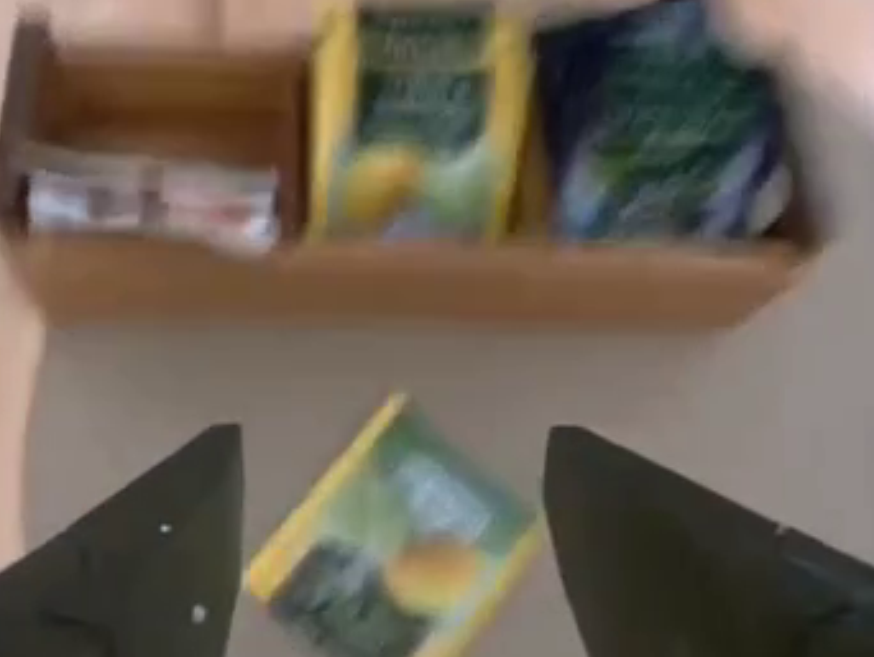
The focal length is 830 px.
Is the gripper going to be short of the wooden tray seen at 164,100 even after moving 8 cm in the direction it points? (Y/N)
Y

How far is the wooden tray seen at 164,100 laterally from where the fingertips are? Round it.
6 cm left or so.

